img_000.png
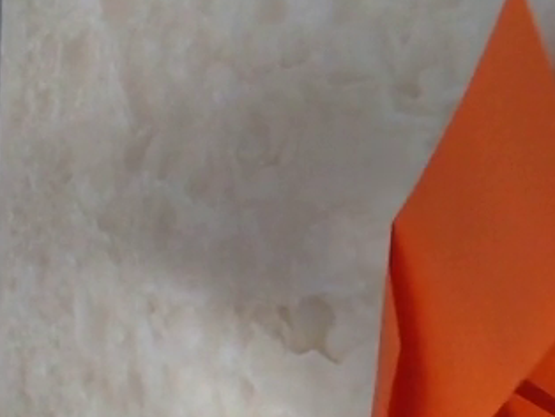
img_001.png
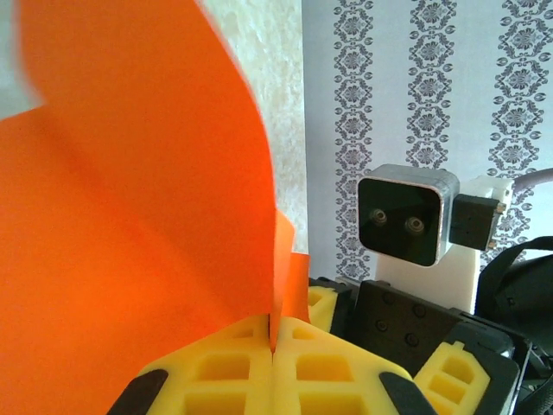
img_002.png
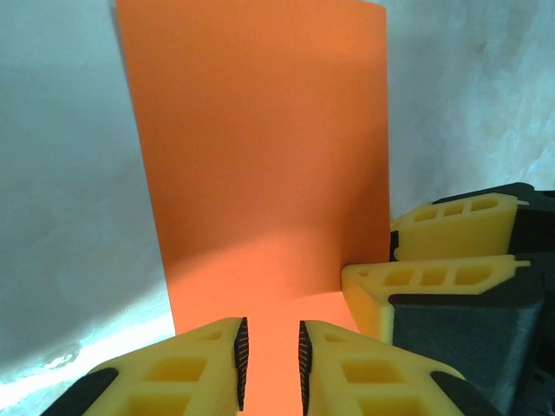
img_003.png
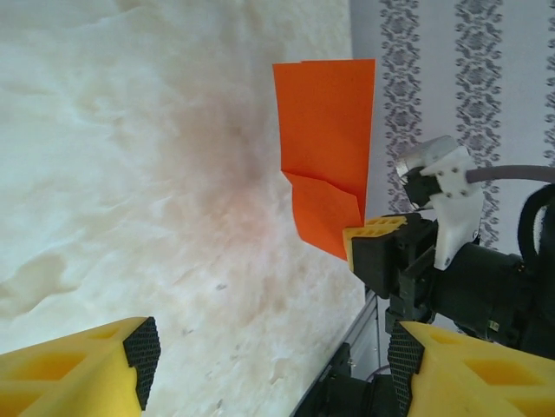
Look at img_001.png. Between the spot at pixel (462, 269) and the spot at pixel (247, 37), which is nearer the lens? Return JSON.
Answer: {"answer": "spot at pixel (462, 269)"}
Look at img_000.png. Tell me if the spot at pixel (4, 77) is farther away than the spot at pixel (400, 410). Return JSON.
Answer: {"answer": true}
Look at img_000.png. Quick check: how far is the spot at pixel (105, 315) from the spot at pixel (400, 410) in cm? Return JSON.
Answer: {"answer_cm": 29.5}
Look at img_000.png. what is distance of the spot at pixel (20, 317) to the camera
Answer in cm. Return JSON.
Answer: {"answer_cm": 63.3}
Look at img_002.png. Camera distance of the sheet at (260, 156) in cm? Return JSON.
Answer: {"answer_cm": 12.0}
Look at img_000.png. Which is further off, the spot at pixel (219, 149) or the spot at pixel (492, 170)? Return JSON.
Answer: {"answer": "spot at pixel (219, 149)"}
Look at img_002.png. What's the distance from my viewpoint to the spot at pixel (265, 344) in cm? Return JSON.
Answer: {"answer_cm": 13.6}
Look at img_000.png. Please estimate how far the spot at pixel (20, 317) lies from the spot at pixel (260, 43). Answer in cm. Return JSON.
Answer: {"answer_cm": 41.8}
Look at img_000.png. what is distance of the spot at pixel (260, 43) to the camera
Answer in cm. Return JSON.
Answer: {"answer_cm": 33.3}
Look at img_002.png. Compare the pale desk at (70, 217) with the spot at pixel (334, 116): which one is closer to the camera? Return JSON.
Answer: {"answer": "pale desk at (70, 217)"}
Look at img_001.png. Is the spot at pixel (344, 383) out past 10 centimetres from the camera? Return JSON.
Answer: {"answer": false}
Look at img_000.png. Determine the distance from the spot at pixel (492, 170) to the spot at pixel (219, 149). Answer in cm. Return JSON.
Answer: {"answer_cm": 18.1}
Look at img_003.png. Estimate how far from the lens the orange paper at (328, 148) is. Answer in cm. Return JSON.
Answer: {"answer_cm": 29.5}
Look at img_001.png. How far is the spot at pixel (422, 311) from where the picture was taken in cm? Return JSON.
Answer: {"answer_cm": 16.1}
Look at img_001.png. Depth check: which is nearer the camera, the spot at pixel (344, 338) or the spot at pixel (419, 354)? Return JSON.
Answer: {"answer": "spot at pixel (419, 354)"}
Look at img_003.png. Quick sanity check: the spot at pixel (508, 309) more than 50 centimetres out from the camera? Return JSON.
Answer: {"answer": false}
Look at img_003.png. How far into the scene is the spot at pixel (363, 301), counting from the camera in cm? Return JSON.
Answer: {"answer_cm": 71.2}
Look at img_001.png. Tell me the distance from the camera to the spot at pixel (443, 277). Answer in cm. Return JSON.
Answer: {"answer_cm": 16.5}
